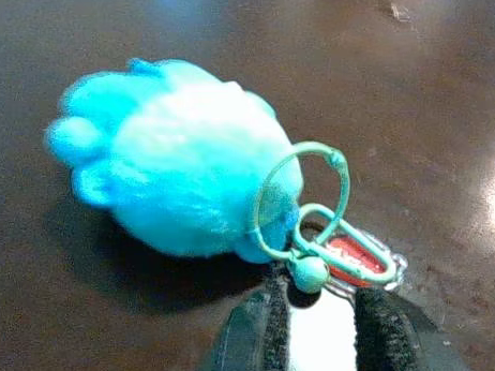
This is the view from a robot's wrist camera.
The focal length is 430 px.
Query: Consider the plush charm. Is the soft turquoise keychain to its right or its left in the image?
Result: Right.
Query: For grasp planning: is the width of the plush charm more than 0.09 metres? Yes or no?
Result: No.
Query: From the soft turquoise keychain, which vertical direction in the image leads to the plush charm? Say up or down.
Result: Up.
